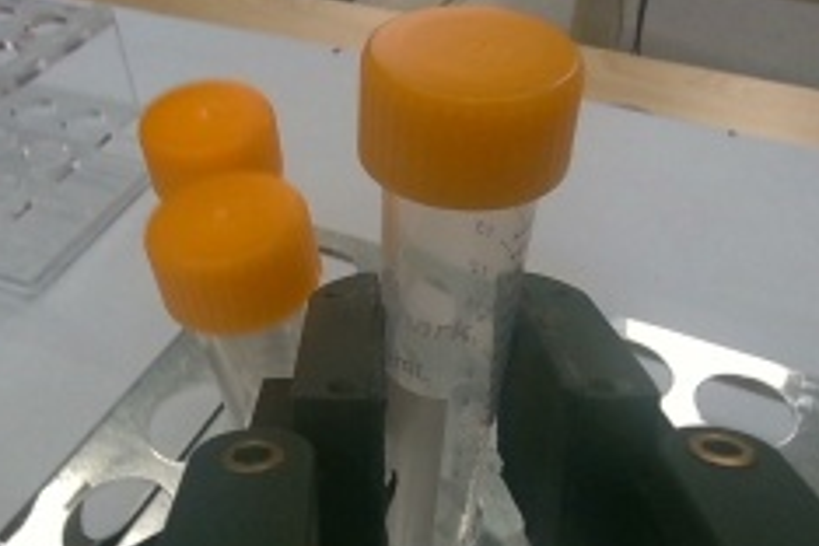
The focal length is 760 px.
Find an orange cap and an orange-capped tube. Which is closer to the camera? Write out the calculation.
Orange cap: pixel (232, 239), depth: about 9.1 cm
Orange-capped tube: pixel (204, 127), depth: about 11.2 cm
Comparison: 9.1 < 11.2
Closer to the camera: orange cap
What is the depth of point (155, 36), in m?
0.414
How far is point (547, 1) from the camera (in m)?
2.132
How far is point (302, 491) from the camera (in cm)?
6.8
